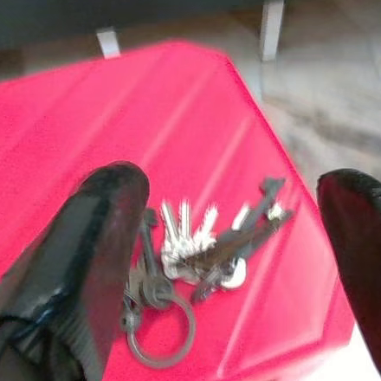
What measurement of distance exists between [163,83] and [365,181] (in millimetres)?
229

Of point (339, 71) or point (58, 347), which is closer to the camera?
point (58, 347)

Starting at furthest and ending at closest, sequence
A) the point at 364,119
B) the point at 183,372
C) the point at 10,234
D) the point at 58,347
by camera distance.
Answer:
the point at 364,119, the point at 10,234, the point at 183,372, the point at 58,347

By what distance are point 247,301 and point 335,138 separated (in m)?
0.686

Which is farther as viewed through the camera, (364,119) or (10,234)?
(364,119)

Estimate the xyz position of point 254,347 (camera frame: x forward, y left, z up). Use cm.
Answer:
(18.2, -3.3, -8.2)

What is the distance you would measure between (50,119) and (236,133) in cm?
13.9

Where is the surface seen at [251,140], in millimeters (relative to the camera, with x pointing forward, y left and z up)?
(252, -44, 36)

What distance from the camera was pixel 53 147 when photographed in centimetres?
25.4

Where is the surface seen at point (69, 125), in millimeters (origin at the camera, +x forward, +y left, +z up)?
(264, 90, 49)

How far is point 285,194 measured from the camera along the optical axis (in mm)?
227

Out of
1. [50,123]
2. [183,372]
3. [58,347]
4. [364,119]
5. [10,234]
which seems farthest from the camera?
[364,119]

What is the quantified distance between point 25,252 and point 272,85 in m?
0.885

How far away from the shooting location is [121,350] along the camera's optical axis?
183mm

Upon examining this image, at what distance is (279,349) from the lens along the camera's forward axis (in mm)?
182

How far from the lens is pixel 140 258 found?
0.205 m

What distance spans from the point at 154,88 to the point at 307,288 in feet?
0.614

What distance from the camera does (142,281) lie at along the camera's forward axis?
194 millimetres

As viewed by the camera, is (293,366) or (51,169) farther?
(51,169)

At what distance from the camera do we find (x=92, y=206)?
0.070m

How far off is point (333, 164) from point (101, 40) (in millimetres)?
584

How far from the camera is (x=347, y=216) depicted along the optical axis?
0.081m

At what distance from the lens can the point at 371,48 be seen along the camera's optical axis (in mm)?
908
